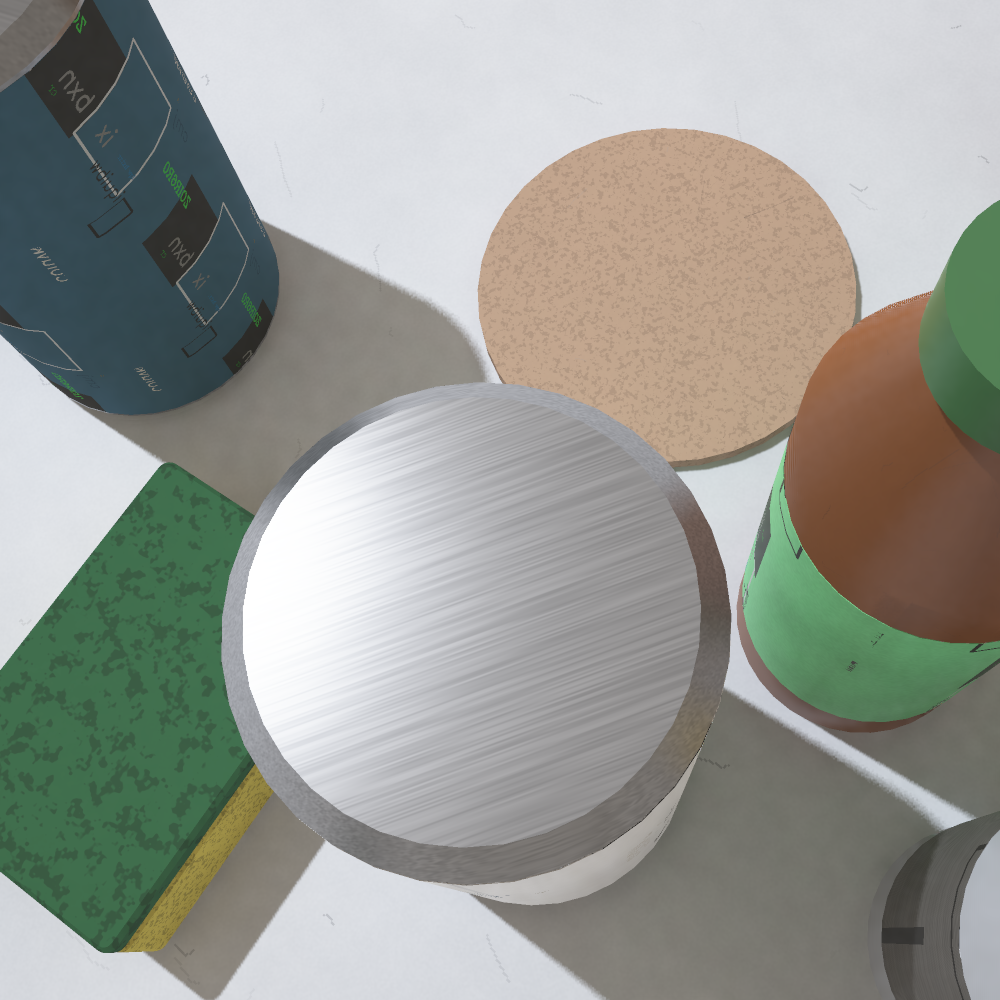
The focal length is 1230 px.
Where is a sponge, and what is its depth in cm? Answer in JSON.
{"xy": [129, 726], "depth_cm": 24.9}
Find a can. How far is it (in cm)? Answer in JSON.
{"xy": [480, 641], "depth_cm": 15.3}
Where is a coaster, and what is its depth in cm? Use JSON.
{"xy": [669, 288], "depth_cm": 29.9}
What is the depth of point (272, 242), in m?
0.318
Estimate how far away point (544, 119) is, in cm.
32.3
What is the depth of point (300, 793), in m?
0.150
